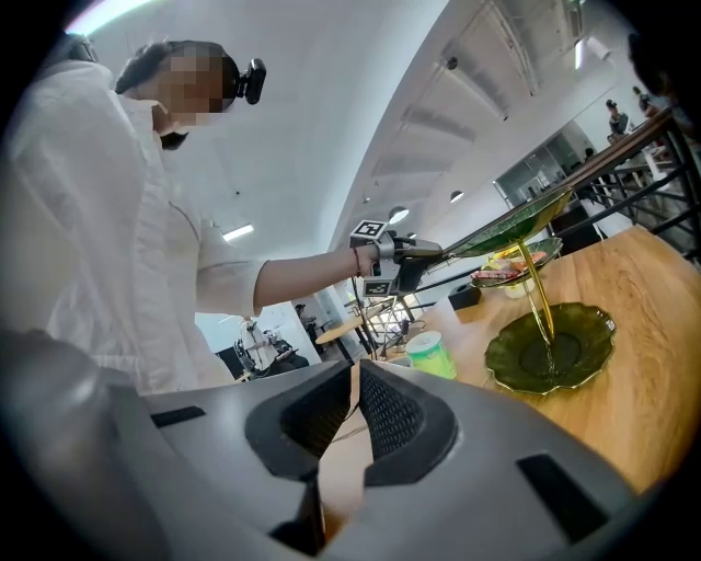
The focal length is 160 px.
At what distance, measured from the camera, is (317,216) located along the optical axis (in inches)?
124.06

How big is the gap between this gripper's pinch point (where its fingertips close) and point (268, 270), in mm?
270

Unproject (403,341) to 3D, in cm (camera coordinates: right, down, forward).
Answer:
(20.1, 23.6, 59.9)

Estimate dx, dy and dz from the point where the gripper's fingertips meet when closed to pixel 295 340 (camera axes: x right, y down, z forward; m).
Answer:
(-1.183, 1.239, 3.222)

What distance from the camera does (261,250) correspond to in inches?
136.76

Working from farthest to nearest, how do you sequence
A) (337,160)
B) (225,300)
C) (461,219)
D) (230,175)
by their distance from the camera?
(461,219), (230,175), (337,160), (225,300)

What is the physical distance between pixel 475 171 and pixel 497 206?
1293 mm

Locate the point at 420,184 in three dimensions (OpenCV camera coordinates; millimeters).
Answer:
(2214, -3054, 4688)

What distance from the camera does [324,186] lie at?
92.72 inches

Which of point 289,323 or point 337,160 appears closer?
point 337,160

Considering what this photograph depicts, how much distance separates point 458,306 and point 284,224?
13.171 ft

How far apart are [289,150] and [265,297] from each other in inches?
121.12

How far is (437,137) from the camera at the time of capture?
3.047 m

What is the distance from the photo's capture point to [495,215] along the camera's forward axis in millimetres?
4121

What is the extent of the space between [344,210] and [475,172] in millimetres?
4890

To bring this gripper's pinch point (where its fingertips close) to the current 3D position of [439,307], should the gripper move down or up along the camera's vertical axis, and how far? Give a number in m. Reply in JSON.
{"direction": "down", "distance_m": 0.094}

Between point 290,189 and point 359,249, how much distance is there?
3537mm

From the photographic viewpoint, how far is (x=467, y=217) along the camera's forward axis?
4.845m

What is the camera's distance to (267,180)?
2.620 meters

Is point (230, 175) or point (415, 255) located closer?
point (415, 255)

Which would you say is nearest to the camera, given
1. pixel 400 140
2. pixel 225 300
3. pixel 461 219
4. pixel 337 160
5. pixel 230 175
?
pixel 225 300

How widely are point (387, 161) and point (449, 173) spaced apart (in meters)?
2.794

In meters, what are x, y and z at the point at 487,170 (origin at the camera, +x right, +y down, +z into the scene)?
(4.116, -3.290, 3.606)

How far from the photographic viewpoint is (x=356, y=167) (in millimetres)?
1575

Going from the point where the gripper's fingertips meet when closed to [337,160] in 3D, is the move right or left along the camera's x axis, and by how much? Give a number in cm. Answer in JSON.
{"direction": "left", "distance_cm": 15.5}

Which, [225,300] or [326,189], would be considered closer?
[225,300]

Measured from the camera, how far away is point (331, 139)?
1.690 metres
